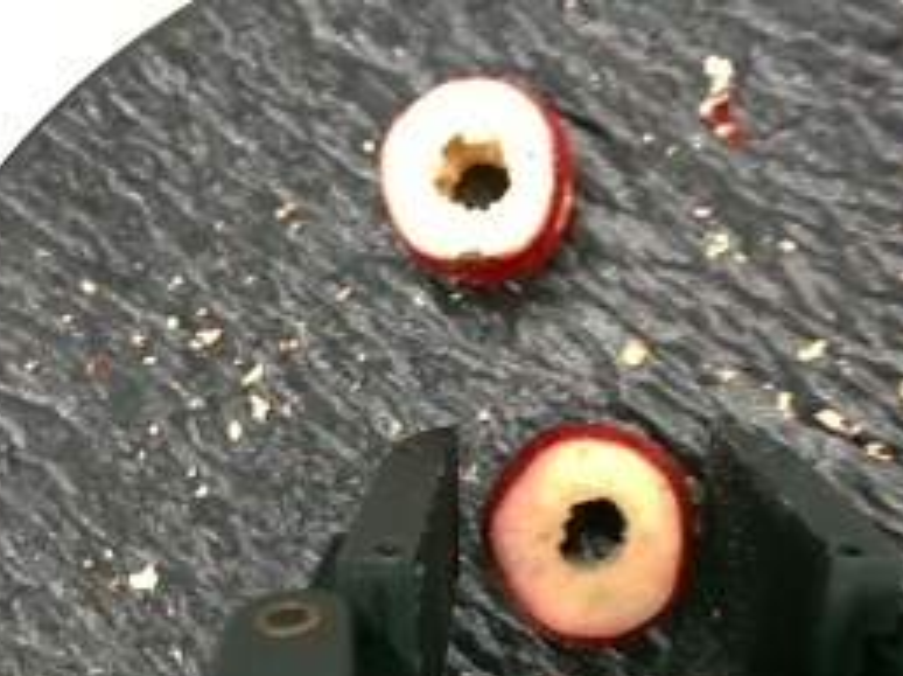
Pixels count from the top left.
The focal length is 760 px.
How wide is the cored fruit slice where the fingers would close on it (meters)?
0.029

